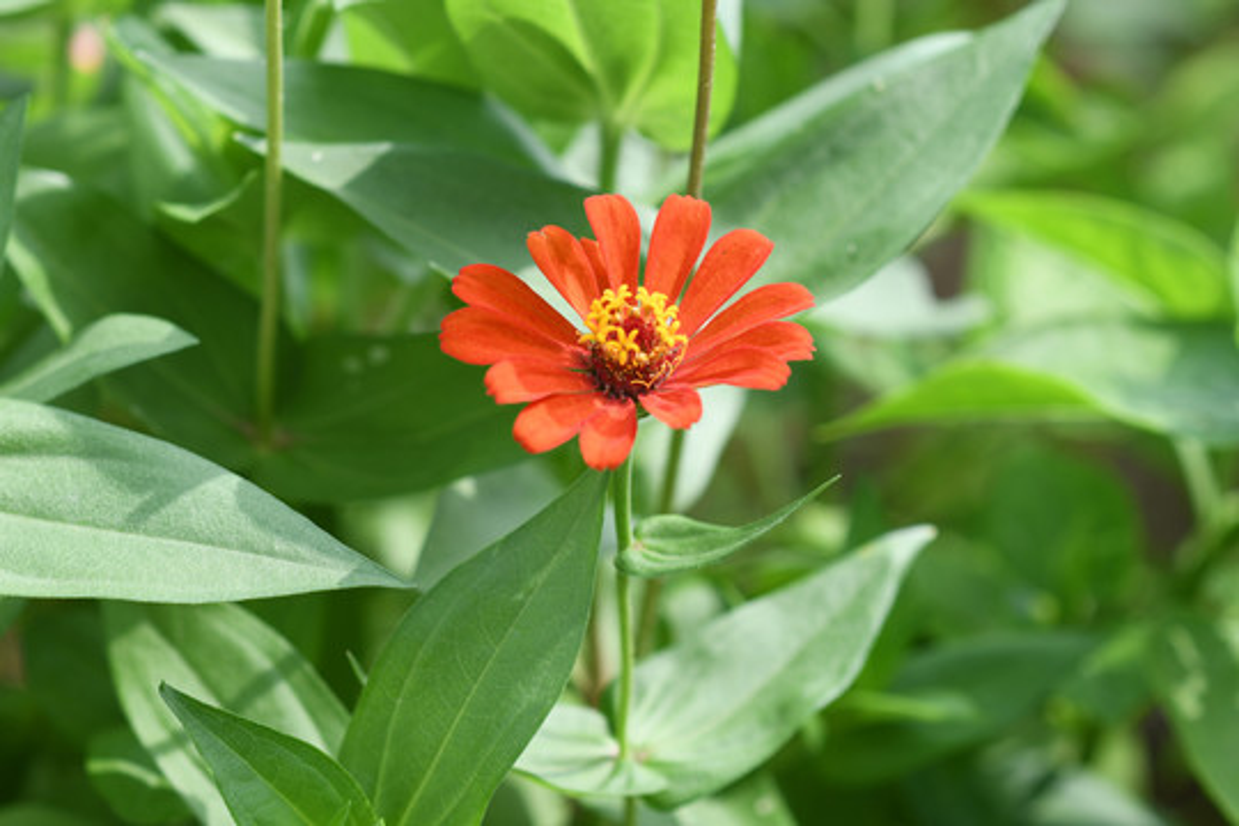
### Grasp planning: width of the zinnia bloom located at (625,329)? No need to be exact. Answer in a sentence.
The real width of the zinnia bloom located at (625,329) is roughly 5 centimeters.

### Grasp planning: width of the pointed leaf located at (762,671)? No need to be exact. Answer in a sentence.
The real width of the pointed leaf located at (762,671) is roughly 2 centimeters.

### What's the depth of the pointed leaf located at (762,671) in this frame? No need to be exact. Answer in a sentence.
The z-distance from the camera to the pointed leaf located at (762,671) is 32 centimeters.

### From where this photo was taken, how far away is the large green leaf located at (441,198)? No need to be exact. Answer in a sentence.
The z-distance from the camera to the large green leaf located at (441,198) is 32 centimeters.

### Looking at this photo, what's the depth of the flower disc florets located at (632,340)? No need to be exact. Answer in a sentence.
In this image, the depth of the flower disc florets located at (632,340) is roughly 28 centimeters.

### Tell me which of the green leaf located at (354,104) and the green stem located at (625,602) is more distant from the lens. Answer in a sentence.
Measured from the camera, the farther of the green leaf located at (354,104) and the green stem located at (625,602) is the green leaf.

